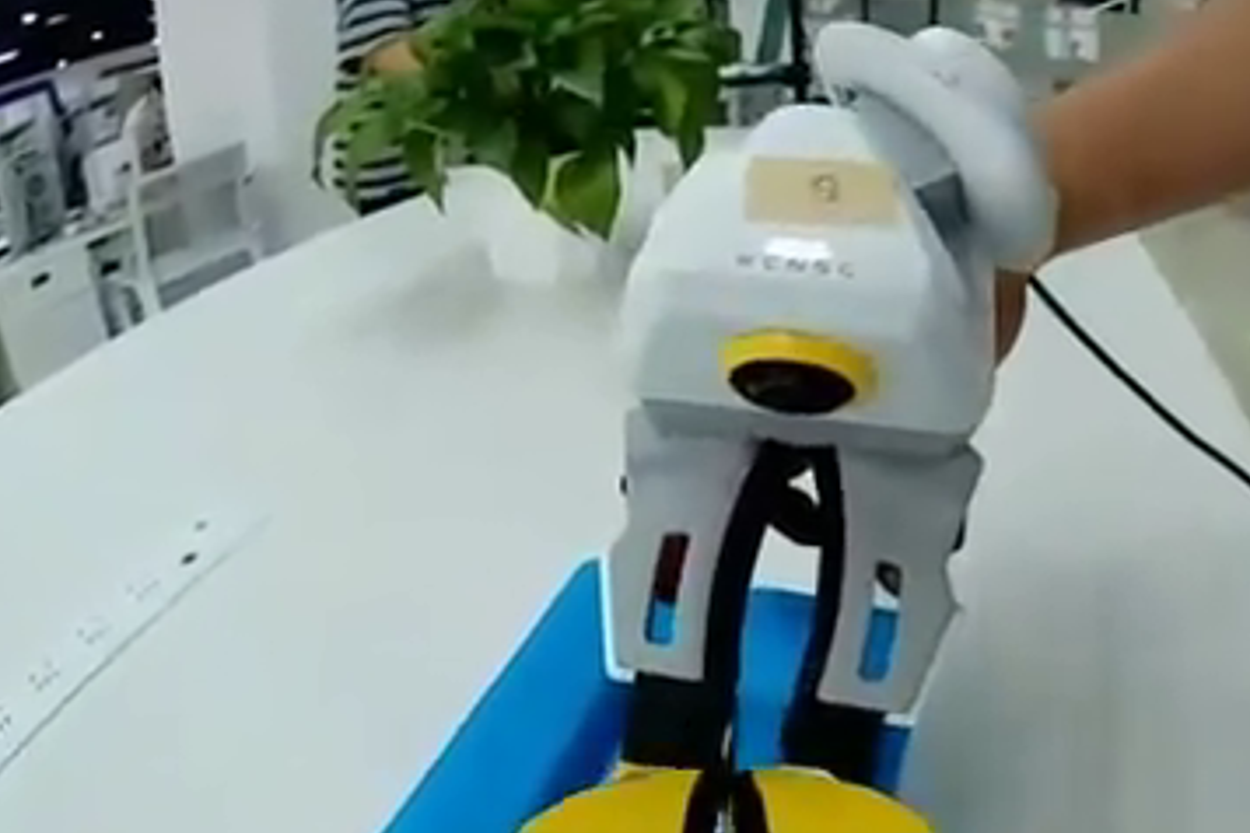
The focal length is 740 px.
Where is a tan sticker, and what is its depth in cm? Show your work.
Location: (786, 190)
Opposite edges: (747, 192), (894, 192)
Span in pixels = 894 - 747 = 147 px
True span ≈ 2.5 cm
Distance from the camera = focal length * true span / span in pixels = 740 * 2.5 / 147 = 12.6 cm
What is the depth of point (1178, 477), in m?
0.371
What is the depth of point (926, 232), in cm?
11.5
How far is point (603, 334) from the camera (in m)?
0.581
